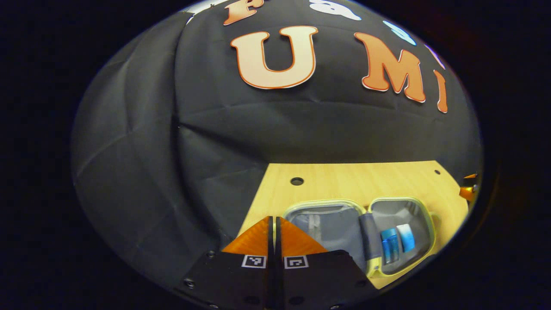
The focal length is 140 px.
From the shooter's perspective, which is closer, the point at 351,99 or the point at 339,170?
the point at 351,99

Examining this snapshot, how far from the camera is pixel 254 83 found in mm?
440

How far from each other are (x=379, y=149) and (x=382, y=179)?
6.58 inches

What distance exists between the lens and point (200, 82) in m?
0.438

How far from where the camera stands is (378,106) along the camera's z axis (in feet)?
1.352

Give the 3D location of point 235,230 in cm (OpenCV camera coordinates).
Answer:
(-24.2, 49.8, 69.4)

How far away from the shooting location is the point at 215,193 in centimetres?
63.9

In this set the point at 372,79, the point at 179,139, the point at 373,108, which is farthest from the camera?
the point at 179,139

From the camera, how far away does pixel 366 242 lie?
0.199m

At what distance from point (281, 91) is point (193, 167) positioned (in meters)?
0.549

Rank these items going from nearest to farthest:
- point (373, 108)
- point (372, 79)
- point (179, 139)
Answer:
point (372, 79), point (373, 108), point (179, 139)

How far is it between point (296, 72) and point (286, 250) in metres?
0.525

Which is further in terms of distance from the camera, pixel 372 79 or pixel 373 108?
pixel 373 108

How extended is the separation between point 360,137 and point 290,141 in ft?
1.044

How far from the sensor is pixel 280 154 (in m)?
0.632

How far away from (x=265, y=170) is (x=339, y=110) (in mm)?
466

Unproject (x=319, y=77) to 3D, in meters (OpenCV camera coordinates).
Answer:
(0.155, -0.325, 0.394)

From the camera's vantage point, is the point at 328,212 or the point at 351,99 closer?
the point at 328,212

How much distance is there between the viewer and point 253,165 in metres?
0.676

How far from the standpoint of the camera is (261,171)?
0.688 metres

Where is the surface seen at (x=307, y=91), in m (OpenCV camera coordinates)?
(0.114, -0.275, 0.436)

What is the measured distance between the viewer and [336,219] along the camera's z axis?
1.031 ft

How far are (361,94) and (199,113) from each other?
0.687m
